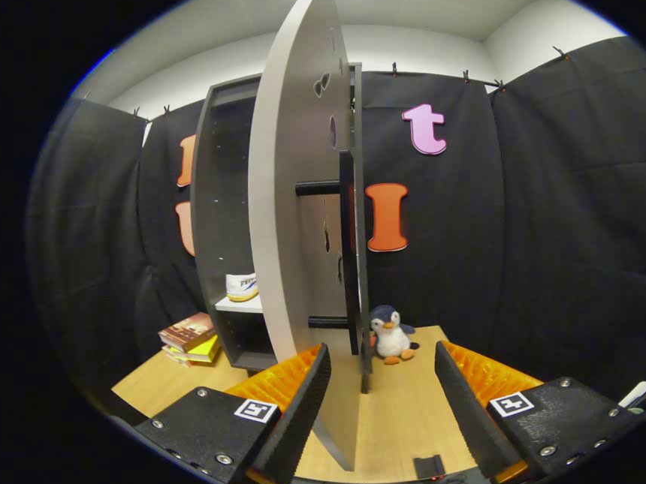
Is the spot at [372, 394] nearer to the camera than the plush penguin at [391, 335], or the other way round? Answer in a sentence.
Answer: Between the spot at [372, 394] and the plush penguin at [391, 335], the nearer to the camera turns out to be the spot at [372, 394].
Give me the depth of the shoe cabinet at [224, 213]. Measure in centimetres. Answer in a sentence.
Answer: The shoe cabinet at [224, 213] has a depth from the camera of 59.4 cm.
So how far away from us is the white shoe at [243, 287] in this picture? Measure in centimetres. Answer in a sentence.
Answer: The camera sees the white shoe at [243, 287] at a depth of 53.2 cm.
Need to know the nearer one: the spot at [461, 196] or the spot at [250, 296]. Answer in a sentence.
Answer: Between the spot at [461, 196] and the spot at [250, 296], the one closer to the camera is the spot at [250, 296].
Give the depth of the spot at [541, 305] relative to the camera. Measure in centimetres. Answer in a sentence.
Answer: The image puts the spot at [541, 305] at a depth of 62.7 cm.
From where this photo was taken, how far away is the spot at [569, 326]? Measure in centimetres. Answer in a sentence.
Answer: From the lens, the spot at [569, 326] is about 47.7 cm away.
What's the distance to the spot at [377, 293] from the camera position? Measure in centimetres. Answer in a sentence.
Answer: The spot at [377, 293] lies at roughly 89.1 cm from the camera.
